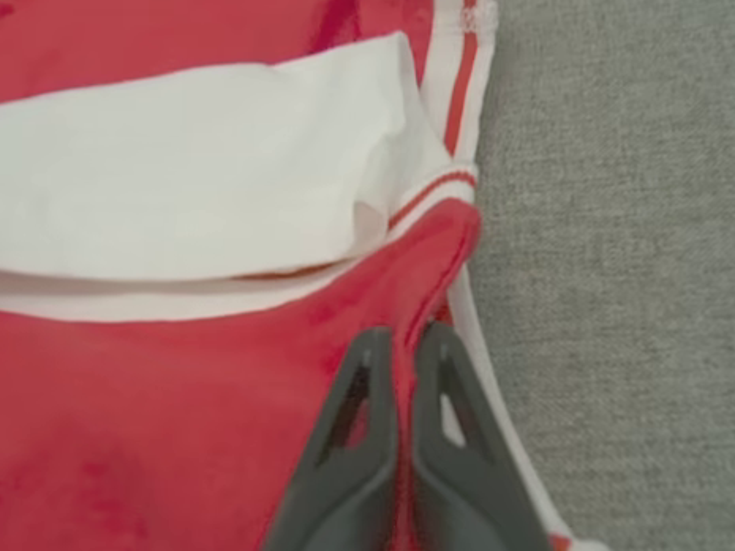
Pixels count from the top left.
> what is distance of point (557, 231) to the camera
0.146 meters
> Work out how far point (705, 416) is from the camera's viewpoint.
0.119 meters
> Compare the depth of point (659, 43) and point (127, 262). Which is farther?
point (659, 43)
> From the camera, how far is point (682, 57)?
0.167 meters
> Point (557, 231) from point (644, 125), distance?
0.032 meters
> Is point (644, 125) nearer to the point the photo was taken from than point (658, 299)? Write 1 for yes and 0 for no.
0
